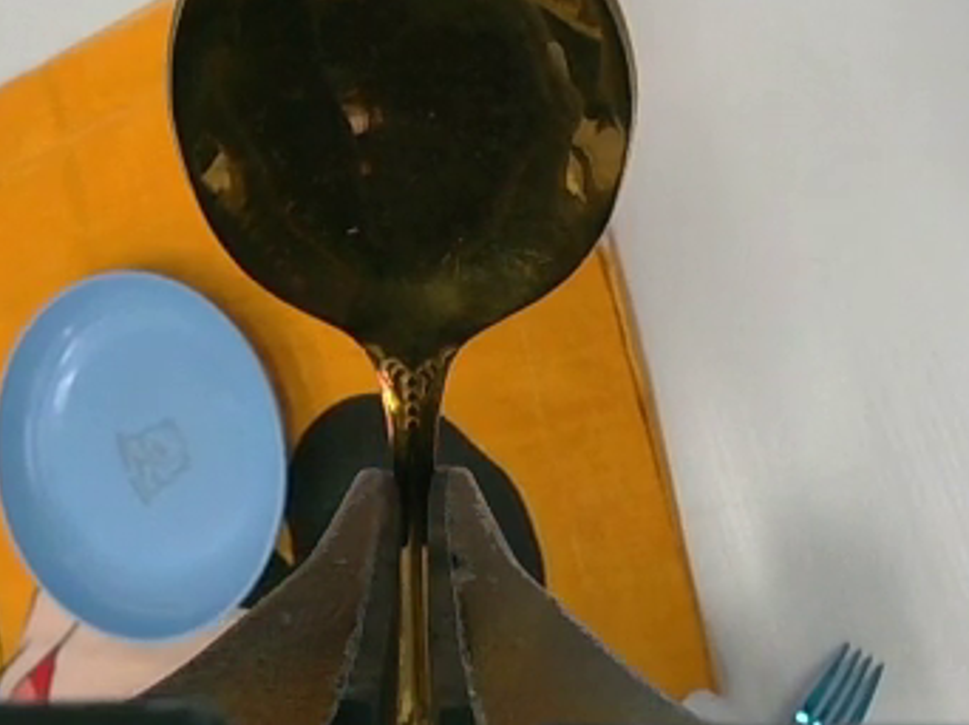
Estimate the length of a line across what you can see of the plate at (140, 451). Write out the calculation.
Real size: about 19.7 cm
Edge pixels: (140, 273), (140, 638)
Size in pixels = 638 - 273 = 365 px
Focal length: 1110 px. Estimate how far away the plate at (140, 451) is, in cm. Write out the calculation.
Depth = focal length * real size / size in pixels = 1110 * 19.7 / 365 = 59.9 cm
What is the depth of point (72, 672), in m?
0.643
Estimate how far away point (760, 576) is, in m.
0.479
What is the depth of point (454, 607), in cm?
9.5
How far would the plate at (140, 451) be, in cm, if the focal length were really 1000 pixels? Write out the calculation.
Depth = focal length * real size / size in pixels = 1000 * 19.7 / 365 = 54.0 cm
